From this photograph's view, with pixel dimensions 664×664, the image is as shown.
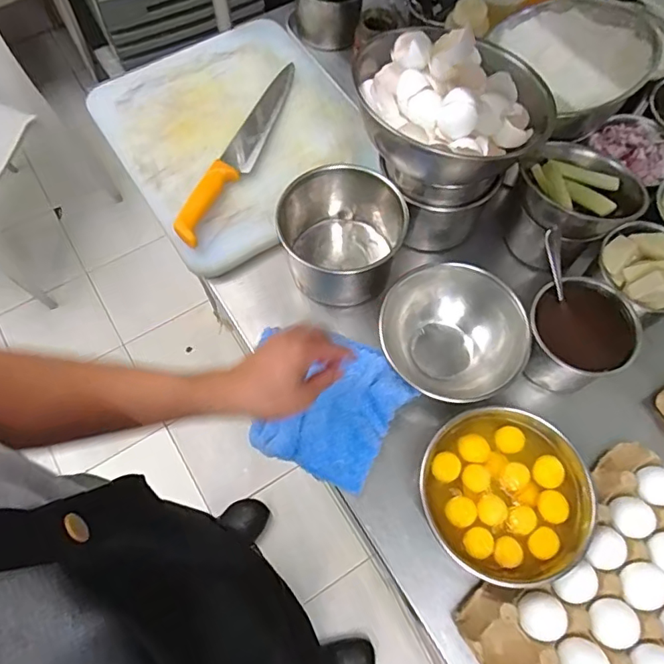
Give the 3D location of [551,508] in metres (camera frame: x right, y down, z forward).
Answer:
(0.225, 0.181, 0.521)

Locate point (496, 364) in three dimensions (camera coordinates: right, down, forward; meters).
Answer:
(0.189, 0.037, 0.586)

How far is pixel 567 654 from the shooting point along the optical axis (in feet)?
1.570

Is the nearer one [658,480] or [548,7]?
[658,480]

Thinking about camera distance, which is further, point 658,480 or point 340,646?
point 340,646

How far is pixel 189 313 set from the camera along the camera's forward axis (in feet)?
5.328

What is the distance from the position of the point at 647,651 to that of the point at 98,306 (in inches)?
65.60

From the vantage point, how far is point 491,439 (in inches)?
21.70

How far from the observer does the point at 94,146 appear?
1.684 m

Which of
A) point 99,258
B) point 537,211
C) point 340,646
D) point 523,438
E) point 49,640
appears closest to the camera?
point 49,640

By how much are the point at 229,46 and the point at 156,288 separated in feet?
3.467

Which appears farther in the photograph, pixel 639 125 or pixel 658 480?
pixel 639 125

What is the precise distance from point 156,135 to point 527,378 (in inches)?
24.61

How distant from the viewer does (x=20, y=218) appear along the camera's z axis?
1665 mm

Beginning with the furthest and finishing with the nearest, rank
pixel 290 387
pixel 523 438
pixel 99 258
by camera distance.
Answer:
pixel 99 258, pixel 523 438, pixel 290 387

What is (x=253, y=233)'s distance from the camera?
0.683 m

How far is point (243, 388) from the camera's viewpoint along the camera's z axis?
43.9 cm

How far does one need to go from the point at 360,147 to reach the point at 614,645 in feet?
2.195

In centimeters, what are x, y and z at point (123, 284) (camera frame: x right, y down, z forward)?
(-69.7, -15.8, 170.0)

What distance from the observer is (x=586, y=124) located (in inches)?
24.72

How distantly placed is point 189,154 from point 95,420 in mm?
461

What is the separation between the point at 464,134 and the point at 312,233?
0.252 metres

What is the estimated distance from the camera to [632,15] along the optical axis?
0.640 meters
